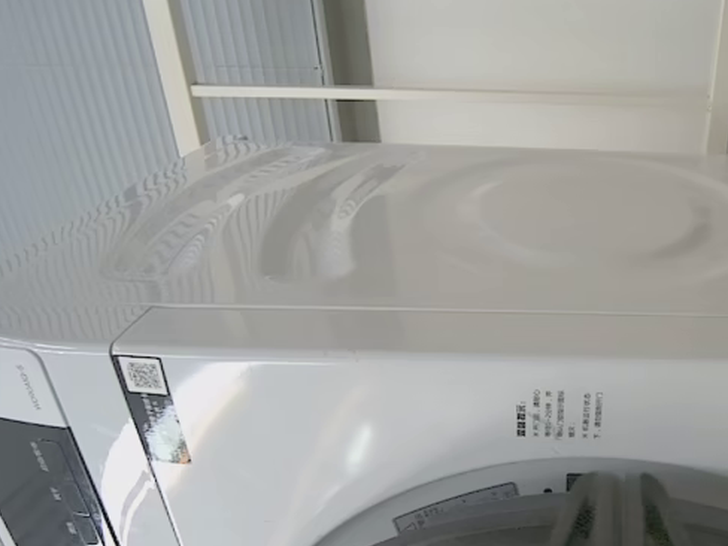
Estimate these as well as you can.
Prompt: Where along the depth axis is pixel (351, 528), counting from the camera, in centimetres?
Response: 40.8 centimetres

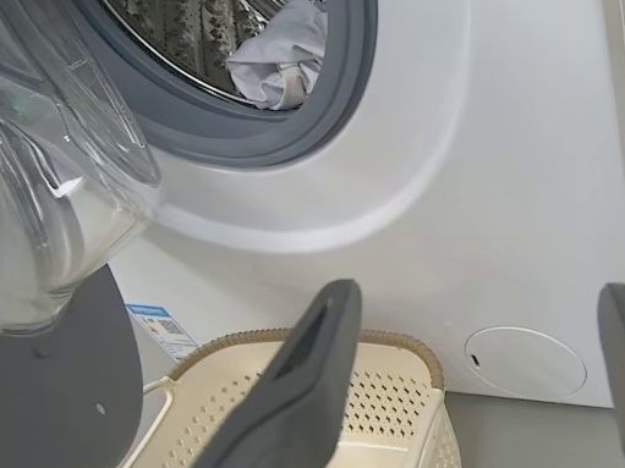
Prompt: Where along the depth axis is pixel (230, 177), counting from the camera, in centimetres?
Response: 51.1 centimetres

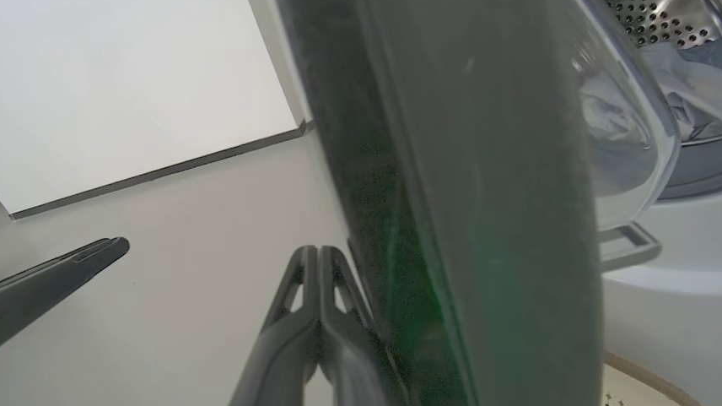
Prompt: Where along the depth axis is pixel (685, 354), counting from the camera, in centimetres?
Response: 37.0 centimetres

